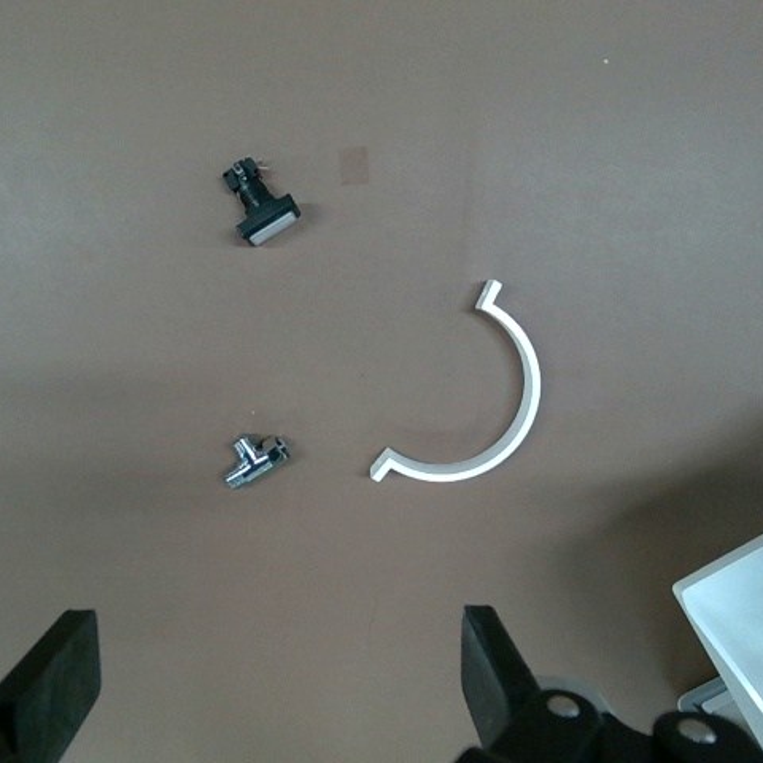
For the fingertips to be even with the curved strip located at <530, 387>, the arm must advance 35.5 centimetres.
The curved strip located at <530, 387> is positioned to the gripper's right.
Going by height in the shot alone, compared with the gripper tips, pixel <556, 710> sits lower.
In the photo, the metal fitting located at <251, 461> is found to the left of the gripper.
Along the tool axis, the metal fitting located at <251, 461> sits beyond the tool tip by 36.3 centimetres.
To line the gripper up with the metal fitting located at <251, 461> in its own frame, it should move 5.1 centimetres to the left and 3.3 centimetres down.
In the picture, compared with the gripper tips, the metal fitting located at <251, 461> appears higher.
